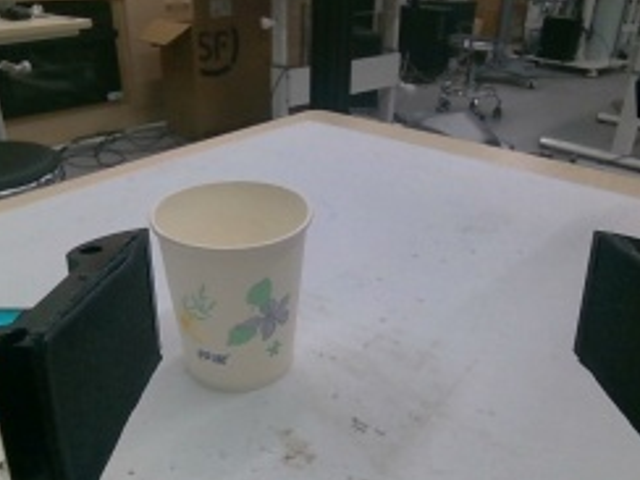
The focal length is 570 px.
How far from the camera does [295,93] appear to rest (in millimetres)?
2277

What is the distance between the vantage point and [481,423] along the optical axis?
24.8 centimetres

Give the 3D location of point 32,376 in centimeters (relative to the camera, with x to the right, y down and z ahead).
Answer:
(-3.3, 1.6, 6.5)

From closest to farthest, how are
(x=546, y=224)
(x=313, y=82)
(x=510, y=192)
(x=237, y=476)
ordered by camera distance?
(x=237, y=476) → (x=546, y=224) → (x=510, y=192) → (x=313, y=82)

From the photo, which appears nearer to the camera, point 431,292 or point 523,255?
point 431,292

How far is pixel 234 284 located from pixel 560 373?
0.168 meters

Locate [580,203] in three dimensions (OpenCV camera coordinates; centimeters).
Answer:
(22.4, -3.1, 48.8)

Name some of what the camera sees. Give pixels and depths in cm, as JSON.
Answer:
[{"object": "distant cardboard box", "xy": [224, 53], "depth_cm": 247.1}]

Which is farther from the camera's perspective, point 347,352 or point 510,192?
point 510,192

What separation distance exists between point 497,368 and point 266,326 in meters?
0.120

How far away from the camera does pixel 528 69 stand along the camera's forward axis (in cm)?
425.7

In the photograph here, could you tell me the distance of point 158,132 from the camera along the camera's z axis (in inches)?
105.95

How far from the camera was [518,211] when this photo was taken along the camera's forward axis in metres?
0.465

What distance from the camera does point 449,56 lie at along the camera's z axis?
3.709 m

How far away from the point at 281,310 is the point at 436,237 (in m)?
0.197

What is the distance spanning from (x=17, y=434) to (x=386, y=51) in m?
2.788

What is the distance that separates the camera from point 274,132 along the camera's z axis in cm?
64.8

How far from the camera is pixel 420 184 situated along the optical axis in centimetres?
51.2
